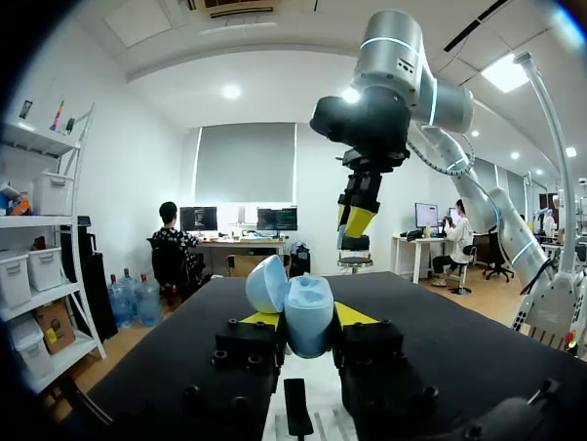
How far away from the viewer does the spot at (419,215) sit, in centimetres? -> 251.7 cm
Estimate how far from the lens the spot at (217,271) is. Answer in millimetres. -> 2727 mm
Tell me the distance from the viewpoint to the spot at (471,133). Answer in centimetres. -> 223.4 cm
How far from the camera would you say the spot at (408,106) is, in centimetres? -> 21.5 cm
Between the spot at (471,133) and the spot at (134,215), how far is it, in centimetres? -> 504.7 cm
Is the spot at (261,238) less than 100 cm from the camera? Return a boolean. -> False
